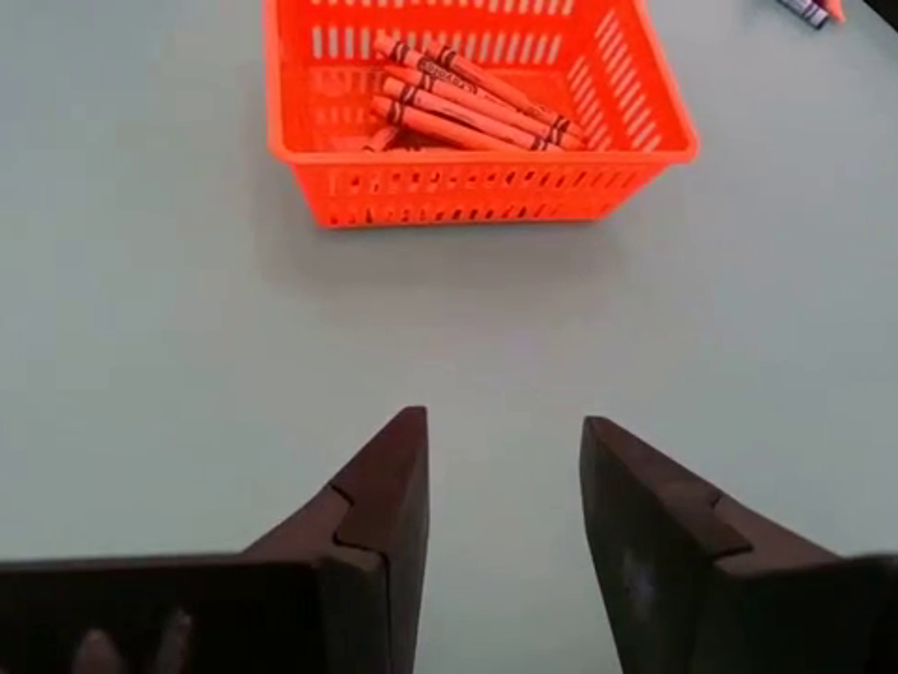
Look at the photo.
the orange-red crayon at (401, 115) left-right relation to gripper = left
end-effector offset to the orange crayon at (455, 62) = left: 0.9 centimeters, up: 7.5 centimeters, forward: 19.7 centimeters
jaw tip to the orange basket at (571, 49) distance = 23.8 centimeters
the orange-red crayon at (401, 115) forward distance from tips along the approach axis = 17.1 centimeters
TCP vertical move in camera frame for the orange-red crayon at (401, 115) = up
